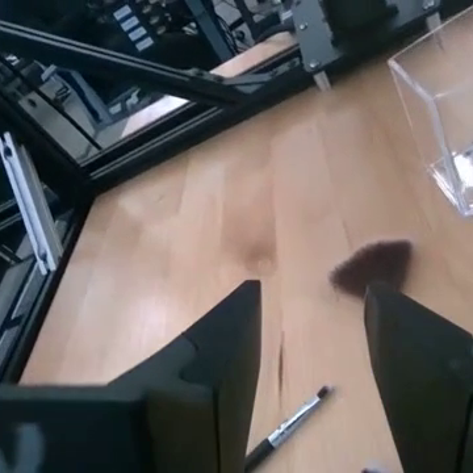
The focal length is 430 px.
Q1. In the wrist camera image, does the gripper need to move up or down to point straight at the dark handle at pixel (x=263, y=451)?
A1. Down

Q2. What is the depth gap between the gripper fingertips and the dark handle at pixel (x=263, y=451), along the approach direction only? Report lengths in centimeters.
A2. 5.6 centimetres

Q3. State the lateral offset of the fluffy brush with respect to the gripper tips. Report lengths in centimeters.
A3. 4.8 centimetres to the right

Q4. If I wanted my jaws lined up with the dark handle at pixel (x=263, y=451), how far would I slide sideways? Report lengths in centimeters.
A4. 1.6 centimetres to the left

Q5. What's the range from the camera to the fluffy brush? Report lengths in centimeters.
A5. 24.4 centimetres

